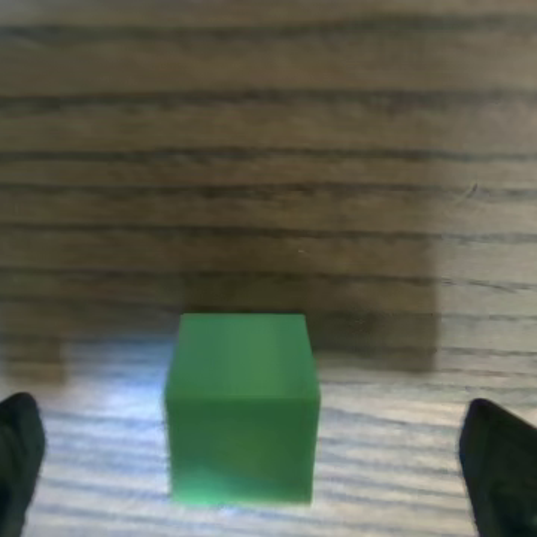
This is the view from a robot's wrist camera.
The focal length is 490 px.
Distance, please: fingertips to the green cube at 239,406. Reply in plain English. The distance from the fingertips to the green cube at 239,406 is 0.8 inches.
